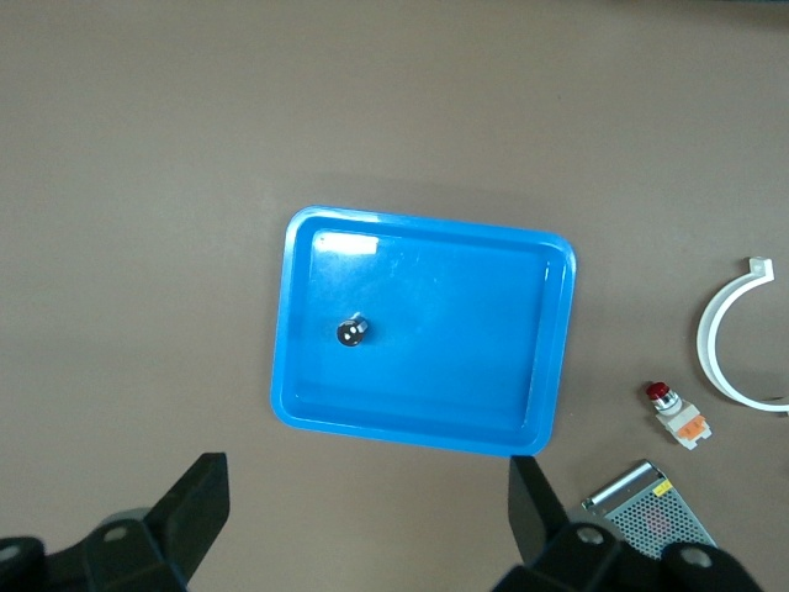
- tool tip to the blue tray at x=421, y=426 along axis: 405 mm
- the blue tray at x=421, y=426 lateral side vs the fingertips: right
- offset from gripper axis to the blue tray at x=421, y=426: 37 mm right, 125 mm down
